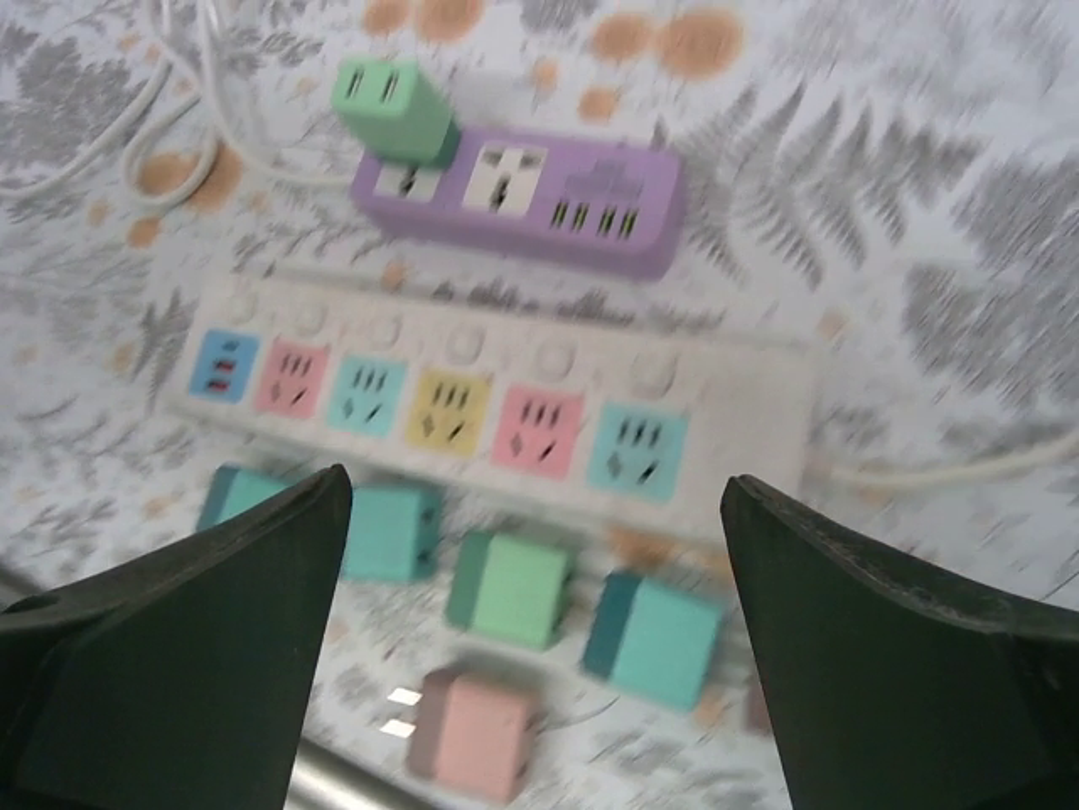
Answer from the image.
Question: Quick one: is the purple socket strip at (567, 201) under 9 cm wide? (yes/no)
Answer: yes

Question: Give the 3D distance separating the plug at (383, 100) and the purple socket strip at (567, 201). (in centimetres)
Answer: about 8.8 cm

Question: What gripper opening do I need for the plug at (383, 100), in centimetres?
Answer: about 5.2 cm

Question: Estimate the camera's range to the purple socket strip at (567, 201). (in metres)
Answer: about 0.293 m

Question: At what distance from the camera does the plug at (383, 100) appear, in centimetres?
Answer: about 27.8 cm

